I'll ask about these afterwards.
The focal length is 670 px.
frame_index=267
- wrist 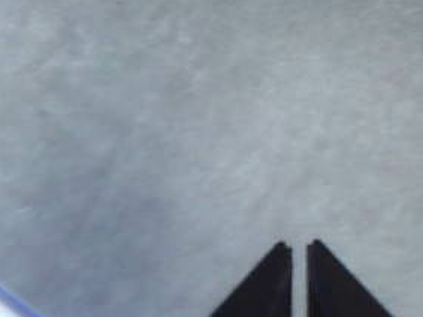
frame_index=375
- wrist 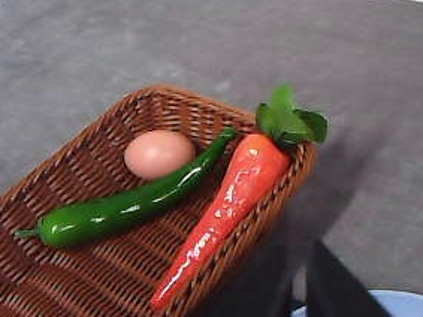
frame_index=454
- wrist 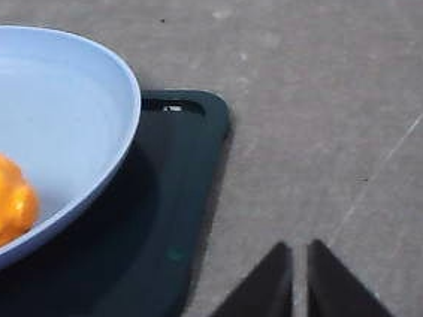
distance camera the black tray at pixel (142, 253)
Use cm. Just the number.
28.9
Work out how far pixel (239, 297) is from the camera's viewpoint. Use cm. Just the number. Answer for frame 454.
9.9
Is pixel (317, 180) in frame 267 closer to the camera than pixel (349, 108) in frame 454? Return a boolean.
true
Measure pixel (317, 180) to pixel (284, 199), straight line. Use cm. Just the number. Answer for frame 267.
1.8
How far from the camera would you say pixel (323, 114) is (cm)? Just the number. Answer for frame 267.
29.6
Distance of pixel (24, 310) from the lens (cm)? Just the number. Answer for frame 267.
36.4
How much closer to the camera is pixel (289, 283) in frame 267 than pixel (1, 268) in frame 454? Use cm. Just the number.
16.3
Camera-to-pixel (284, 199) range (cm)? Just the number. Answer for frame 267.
30.2
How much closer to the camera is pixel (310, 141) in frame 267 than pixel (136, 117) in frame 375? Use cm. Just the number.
28.6
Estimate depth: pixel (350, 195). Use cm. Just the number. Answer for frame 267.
28.7
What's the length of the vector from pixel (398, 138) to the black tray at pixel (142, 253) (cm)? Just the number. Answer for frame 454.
14.2
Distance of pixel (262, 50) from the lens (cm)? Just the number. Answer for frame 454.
42.5
